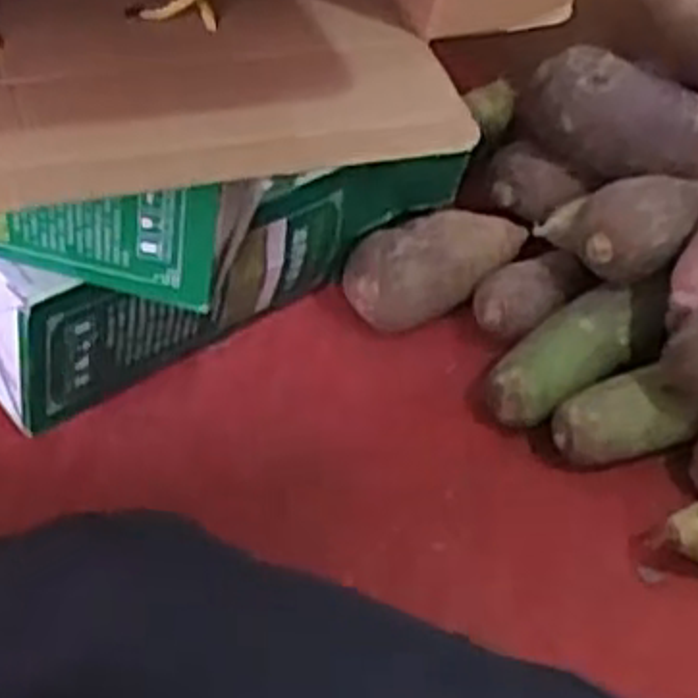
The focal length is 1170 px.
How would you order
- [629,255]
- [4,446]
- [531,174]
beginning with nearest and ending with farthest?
[4,446] < [629,255] < [531,174]

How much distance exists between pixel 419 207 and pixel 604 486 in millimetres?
247

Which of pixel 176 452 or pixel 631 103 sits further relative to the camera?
pixel 631 103

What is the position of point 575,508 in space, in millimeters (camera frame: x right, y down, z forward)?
(147, 105, 801)

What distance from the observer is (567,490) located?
2.657 ft

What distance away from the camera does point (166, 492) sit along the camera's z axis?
0.78m

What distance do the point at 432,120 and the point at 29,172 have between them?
0.708ft

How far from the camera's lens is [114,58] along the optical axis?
604 millimetres

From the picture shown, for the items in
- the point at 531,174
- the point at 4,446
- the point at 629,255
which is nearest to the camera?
the point at 4,446

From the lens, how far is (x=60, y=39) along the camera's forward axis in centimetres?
60.7

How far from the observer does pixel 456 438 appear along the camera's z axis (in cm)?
83.0

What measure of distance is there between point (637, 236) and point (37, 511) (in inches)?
17.82

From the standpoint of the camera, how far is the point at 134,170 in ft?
1.83

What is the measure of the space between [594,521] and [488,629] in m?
0.10

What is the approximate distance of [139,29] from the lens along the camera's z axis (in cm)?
63.0

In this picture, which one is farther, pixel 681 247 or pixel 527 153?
pixel 527 153

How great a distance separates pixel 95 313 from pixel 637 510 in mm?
377

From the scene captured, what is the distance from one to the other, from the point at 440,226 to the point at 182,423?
0.25 meters

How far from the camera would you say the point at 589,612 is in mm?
764

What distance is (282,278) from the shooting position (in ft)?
2.82

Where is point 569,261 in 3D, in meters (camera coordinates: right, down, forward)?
(0.160, -0.065, 0.888)

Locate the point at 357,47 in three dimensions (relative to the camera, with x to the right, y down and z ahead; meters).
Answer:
(0.004, -0.167, 0.653)

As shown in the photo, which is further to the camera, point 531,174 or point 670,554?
point 531,174
